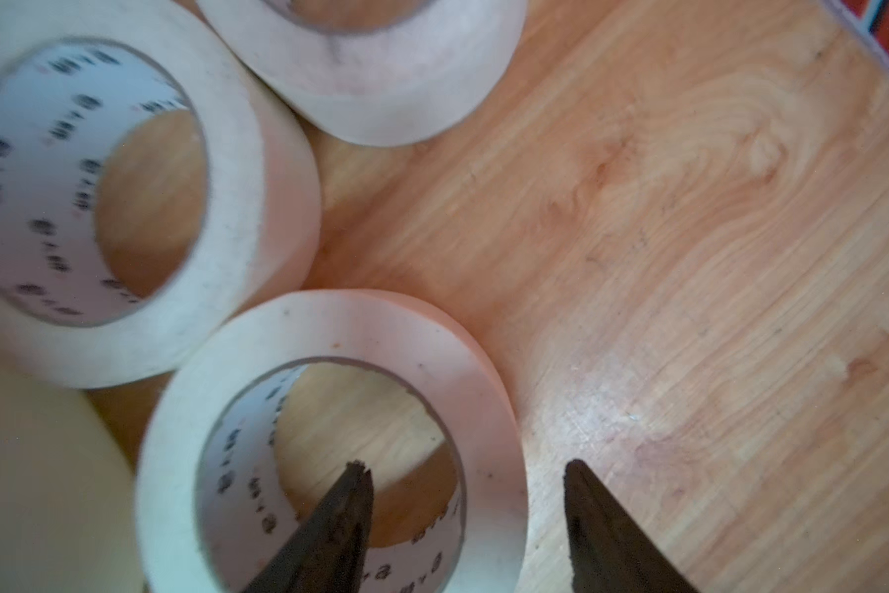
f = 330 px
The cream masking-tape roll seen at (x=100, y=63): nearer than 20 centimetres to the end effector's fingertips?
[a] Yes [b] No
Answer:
a
